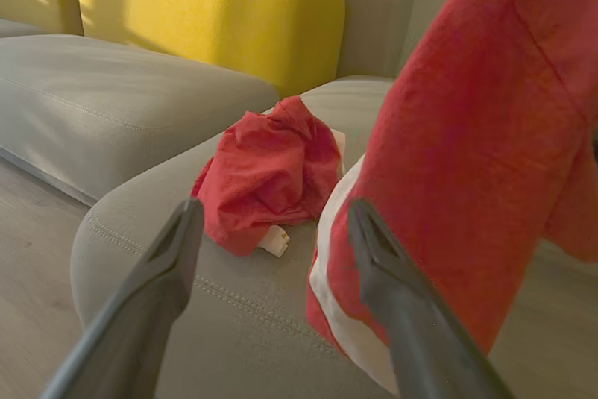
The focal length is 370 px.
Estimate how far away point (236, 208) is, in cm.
37.8
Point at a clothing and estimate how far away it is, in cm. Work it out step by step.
Position in the image: (265, 183)
Opposite edges: (237, 122), (290, 225)
Apparent size = sqrt((290 - 237)^2 + (225 - 122)^2) = 116 px
Physical size ≈ 13.4 cm
Depth = focal length * physical size / apparent size = 370 * 13.4 / 116 = 42.7 cm
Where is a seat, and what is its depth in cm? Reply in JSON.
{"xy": [86, 107], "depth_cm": 83.5}
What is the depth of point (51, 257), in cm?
86.1
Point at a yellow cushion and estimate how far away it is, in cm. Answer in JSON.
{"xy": [242, 15], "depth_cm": 112.9}
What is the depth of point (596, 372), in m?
0.70
